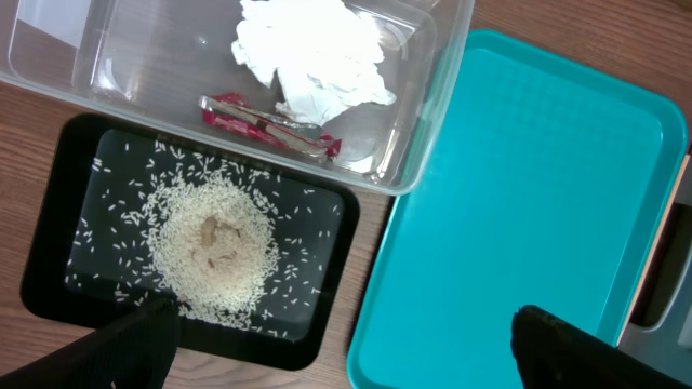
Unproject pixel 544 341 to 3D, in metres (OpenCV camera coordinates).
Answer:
(0.046, 0.034, 0.081)

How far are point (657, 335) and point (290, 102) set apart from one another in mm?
470

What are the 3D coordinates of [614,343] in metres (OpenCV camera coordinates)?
(0.313, 0.173, 0.407)

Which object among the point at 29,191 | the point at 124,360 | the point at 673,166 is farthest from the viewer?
the point at 673,166

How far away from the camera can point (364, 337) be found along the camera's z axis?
1.255 feet

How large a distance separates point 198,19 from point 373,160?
0.217 metres

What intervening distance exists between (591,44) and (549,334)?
435mm

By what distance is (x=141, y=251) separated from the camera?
1.139 ft

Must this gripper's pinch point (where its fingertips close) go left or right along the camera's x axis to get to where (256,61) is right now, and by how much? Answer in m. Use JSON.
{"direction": "left", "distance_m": 0.078}

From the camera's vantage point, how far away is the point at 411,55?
36.1cm

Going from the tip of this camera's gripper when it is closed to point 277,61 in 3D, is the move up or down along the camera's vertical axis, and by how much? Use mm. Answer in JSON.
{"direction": "up", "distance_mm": 154}

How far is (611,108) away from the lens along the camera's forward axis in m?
0.396

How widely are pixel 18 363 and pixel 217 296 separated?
20.4 centimetres

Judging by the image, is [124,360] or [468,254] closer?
[124,360]

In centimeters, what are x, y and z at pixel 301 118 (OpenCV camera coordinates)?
(-4.2, -7.0, 31.9)

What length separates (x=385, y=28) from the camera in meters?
0.354

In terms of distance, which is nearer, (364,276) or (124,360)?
(124,360)

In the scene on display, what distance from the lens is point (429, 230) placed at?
382 mm

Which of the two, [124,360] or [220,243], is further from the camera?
[220,243]

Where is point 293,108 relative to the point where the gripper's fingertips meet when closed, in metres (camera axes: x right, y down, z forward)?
(-0.047, -0.113, 0.223)

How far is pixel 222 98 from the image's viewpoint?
333 mm

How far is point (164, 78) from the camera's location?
33.5 centimetres

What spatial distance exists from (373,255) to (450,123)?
16.3 centimetres

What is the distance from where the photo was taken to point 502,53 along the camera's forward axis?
37.4 cm

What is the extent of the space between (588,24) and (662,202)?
0.219 meters

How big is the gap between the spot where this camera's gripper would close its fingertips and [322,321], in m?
0.298

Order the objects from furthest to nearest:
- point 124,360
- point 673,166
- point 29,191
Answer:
point 673,166
point 29,191
point 124,360
